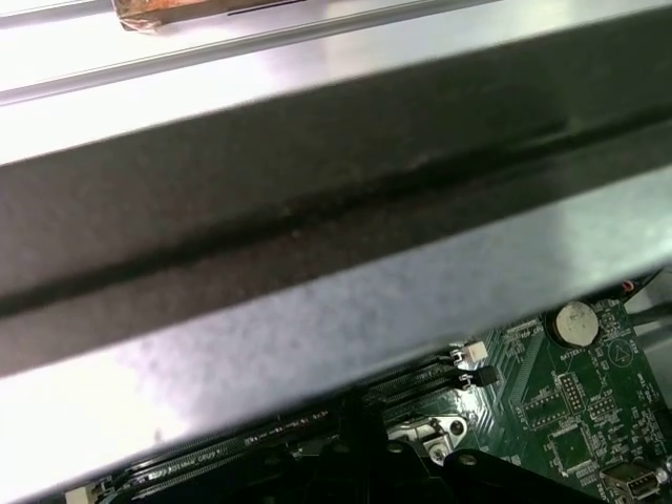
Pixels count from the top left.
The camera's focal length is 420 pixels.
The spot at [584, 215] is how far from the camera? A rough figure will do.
3 centimeters
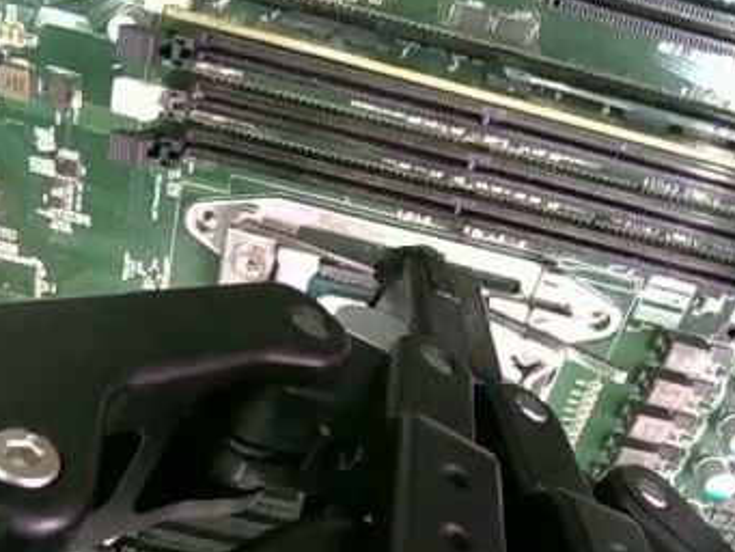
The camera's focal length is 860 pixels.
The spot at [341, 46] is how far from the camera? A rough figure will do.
18 centimeters
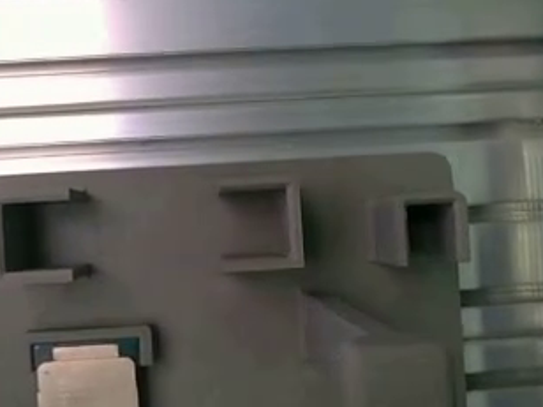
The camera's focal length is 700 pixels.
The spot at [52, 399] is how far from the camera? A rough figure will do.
30 centimeters
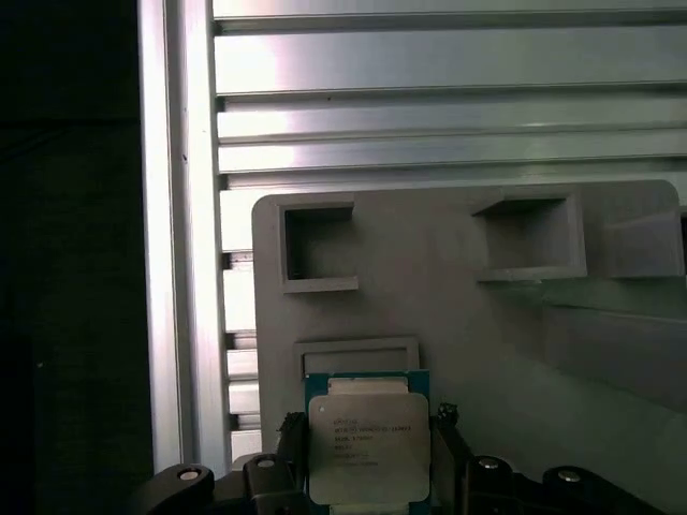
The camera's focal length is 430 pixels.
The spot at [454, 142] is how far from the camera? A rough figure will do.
22 centimeters
